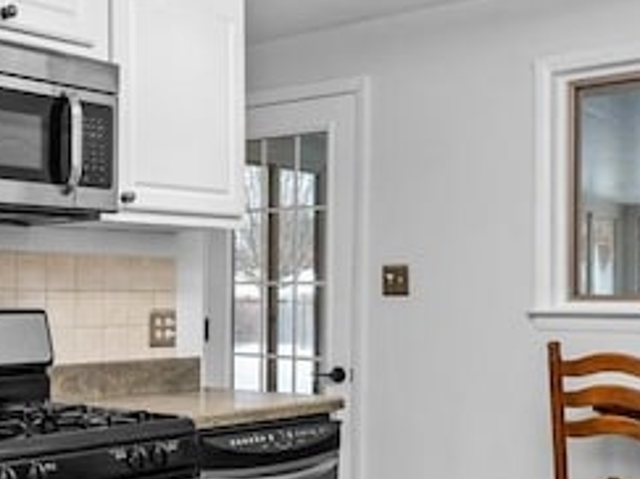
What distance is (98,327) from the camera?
10.6 feet

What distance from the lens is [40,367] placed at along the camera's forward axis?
2.86 metres

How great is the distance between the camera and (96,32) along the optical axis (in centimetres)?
282

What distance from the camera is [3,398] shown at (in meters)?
2.74

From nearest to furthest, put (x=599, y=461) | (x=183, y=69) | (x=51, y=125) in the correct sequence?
(x=51, y=125), (x=183, y=69), (x=599, y=461)

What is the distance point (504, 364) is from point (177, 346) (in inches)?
49.6

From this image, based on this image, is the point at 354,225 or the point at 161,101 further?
the point at 354,225

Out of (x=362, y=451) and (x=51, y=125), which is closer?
(x=51, y=125)

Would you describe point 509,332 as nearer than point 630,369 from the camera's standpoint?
No

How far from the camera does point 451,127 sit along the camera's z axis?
13.7 feet

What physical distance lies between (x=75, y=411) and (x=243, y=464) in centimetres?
48

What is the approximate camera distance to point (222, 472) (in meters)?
2.70

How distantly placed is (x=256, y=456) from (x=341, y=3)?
1999 millimetres

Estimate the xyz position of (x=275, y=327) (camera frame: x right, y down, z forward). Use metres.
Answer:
(-0.20, 0.38, 4.52)

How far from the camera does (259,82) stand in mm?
4727

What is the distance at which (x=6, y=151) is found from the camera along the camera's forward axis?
250cm

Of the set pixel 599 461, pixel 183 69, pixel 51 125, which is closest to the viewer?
pixel 51 125

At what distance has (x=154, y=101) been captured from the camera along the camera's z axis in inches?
118

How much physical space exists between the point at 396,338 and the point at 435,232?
1.49ft

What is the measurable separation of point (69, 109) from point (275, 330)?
6.87 feet

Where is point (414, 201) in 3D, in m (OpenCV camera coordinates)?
(0.37, -0.15, 4.25)

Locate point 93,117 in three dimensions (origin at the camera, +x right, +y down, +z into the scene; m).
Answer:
(-0.60, -0.32, 2.71)

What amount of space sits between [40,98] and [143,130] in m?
0.43
